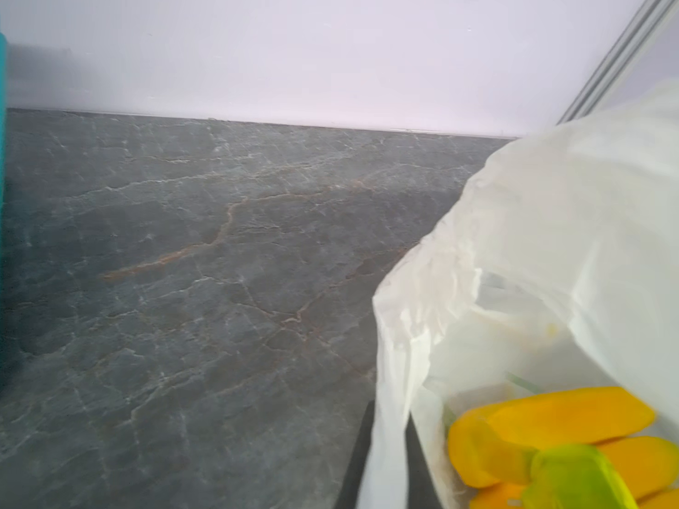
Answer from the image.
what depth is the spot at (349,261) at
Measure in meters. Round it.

Around 0.29 m

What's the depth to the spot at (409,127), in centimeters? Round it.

Around 49 cm

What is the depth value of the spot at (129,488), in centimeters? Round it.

Around 18 cm

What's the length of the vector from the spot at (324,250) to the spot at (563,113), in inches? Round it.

Around 24 in

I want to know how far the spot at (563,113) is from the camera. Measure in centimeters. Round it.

Around 58 cm

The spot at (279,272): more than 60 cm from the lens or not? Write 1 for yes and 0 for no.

0

